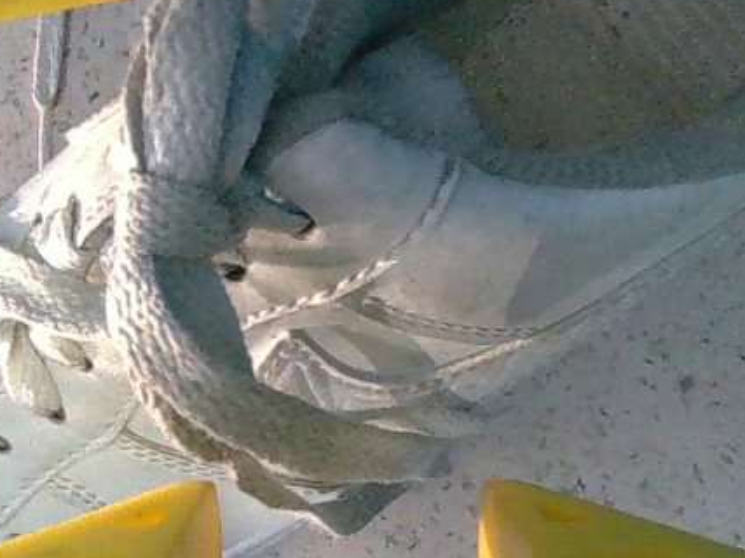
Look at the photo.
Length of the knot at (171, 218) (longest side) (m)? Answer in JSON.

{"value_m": 0.012}

